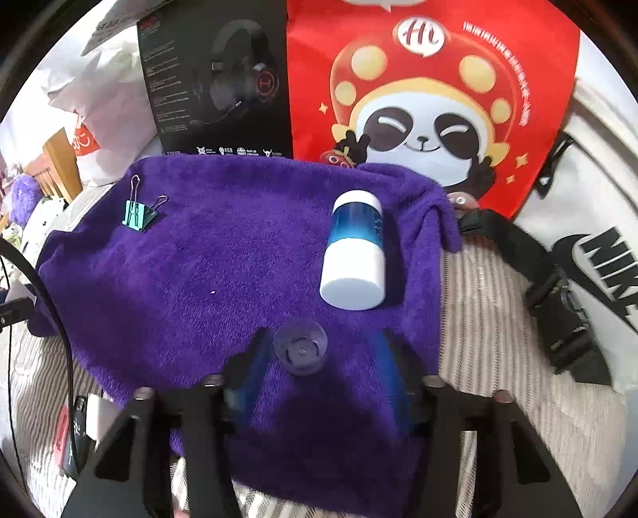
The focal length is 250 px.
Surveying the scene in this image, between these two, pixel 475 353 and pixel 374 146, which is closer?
pixel 475 353

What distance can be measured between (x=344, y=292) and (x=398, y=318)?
40mm

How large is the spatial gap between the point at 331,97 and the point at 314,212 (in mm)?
97

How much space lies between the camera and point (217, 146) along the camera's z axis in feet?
0.80

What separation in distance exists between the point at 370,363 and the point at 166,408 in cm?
10.4

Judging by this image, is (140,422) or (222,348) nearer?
(140,422)

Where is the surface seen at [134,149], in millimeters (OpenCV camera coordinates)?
(-272, -174, 239)

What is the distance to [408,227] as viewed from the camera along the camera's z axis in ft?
0.56

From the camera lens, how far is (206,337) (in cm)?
13.3

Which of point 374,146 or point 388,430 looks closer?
point 388,430

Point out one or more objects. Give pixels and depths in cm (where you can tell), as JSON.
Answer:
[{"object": "small clear cap", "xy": [300, 349]}, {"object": "green binder clip", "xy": [137, 216], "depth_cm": 18.3}, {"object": "purple towel", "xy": [191, 286], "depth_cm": 15.4}, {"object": "red panda bag", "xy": [430, 96], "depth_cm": 13.1}]

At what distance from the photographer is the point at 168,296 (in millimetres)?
148

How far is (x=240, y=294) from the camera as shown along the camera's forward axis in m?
0.15

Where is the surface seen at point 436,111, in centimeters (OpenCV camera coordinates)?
(8.3, -11.7, 13.8)

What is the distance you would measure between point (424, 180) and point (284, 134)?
141 millimetres

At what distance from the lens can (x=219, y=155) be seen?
0.663 feet

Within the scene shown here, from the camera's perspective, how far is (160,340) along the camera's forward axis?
129 mm

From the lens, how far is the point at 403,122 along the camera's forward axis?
153 mm
